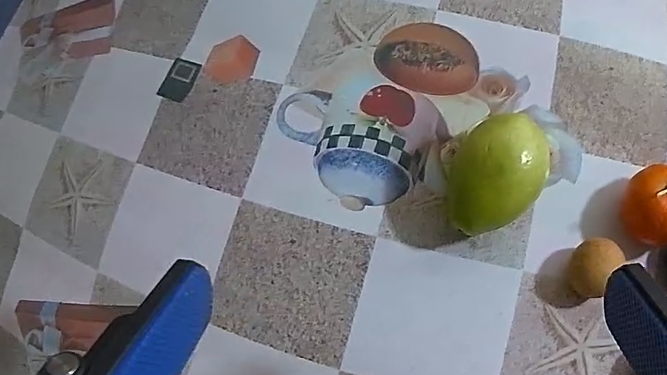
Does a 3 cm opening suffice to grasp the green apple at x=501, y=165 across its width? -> no
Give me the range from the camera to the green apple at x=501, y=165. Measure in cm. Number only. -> 18.3
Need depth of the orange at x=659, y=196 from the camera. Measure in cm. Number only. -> 18.1
